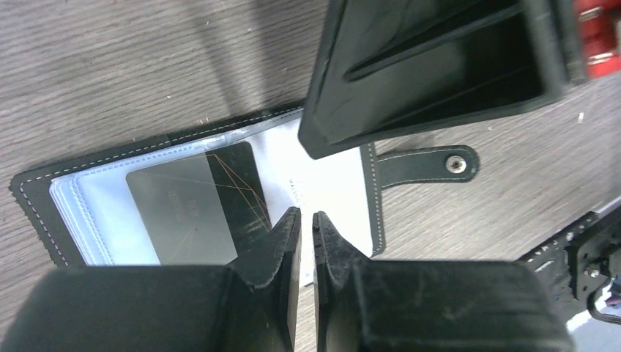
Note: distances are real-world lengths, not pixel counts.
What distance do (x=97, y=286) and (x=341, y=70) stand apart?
0.085m

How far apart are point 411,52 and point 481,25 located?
18mm

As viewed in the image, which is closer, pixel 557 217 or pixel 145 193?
pixel 145 193

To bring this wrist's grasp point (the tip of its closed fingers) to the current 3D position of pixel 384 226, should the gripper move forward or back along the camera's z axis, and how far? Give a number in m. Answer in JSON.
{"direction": "forward", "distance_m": 0.047}

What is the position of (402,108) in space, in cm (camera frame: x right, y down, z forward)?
(2.9, -2.2, 10.1)

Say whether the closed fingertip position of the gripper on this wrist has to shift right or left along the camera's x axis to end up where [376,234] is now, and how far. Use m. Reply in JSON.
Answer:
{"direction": "right", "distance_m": 0.043}

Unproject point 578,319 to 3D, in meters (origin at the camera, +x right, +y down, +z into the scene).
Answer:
(0.278, 0.146, 0.325)

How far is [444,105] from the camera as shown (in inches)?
3.75

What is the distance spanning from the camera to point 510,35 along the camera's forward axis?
80 mm

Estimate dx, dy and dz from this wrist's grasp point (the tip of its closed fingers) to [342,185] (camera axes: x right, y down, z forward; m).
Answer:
(0.020, -0.014, 0.022)

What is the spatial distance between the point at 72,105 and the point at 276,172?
0.287 feet

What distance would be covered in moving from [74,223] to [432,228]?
202 millimetres

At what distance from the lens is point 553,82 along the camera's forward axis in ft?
0.234

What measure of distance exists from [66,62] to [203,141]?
58 millimetres

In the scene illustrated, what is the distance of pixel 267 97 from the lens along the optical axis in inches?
5.99

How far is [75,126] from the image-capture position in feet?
0.414

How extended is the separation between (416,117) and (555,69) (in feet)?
0.122

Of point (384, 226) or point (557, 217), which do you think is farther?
point (557, 217)

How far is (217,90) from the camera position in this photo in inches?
5.62

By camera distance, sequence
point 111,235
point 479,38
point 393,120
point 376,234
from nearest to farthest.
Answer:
point 479,38 → point 393,120 → point 111,235 → point 376,234

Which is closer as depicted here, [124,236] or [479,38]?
[479,38]

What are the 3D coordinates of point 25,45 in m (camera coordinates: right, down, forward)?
(-0.104, -0.048, 0.114)

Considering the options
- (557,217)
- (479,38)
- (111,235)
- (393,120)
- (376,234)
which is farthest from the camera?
(557,217)

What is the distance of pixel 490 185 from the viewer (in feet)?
0.748

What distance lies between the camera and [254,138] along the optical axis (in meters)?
0.146

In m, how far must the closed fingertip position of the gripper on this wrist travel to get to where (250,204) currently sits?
0.027

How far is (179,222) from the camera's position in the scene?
0.143 meters
